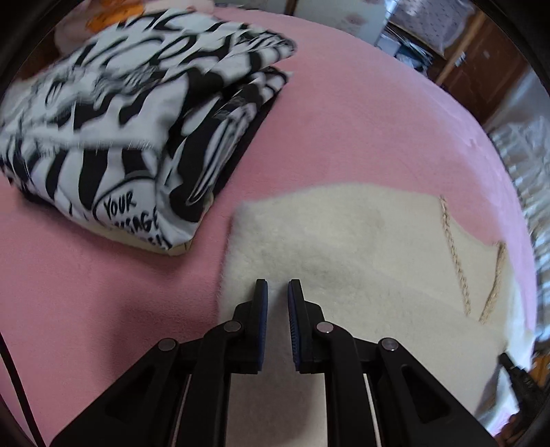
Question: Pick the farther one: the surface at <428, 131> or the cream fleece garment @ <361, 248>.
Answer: surface at <428, 131>

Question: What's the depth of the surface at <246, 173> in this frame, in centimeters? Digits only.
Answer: 16.1

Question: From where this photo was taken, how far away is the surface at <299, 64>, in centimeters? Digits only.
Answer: 28.4

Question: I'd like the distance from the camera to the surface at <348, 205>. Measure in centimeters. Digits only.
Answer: 16.1

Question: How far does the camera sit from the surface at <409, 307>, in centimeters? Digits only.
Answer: 13.3

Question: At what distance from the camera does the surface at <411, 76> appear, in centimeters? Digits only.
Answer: 51.9

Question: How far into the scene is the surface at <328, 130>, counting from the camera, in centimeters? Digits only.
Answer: 20.3

